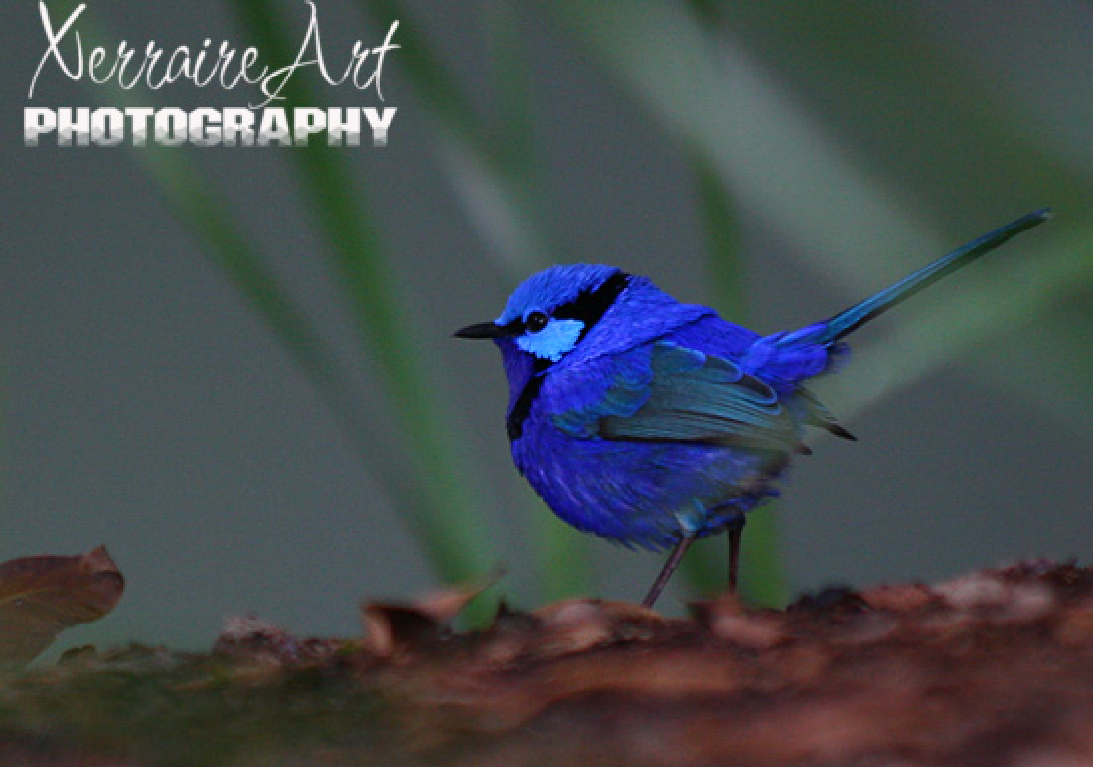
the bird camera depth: 34 centimeters
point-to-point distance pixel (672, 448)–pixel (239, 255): 10 centimeters
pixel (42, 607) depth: 26 centimeters
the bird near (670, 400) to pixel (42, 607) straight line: 12 centimeters
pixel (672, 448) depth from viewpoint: 34 centimeters
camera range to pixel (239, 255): 38 centimeters
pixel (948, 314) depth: 36 centimeters
